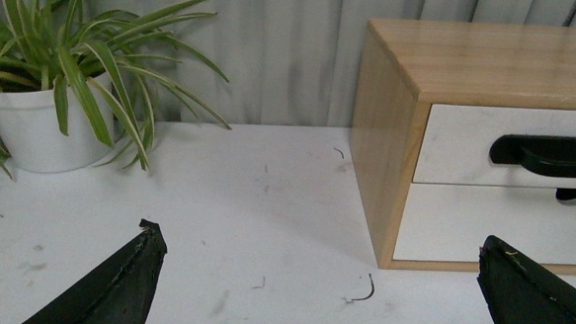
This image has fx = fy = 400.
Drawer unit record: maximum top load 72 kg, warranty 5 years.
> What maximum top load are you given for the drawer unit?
72 kg
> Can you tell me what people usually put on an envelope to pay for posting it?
A postage stamp
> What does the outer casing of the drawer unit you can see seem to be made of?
It seems to be made of light brown wood or a wood-look board.
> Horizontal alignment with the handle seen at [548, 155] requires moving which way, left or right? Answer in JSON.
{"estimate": "right"}
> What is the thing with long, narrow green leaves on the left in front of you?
It is a potted plant.
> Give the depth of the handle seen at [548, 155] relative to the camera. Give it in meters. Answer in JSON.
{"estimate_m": 0.323}
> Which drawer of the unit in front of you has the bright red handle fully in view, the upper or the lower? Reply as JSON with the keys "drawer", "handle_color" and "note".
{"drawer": "upper", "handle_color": "black", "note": "The handle is black, not bright red."}
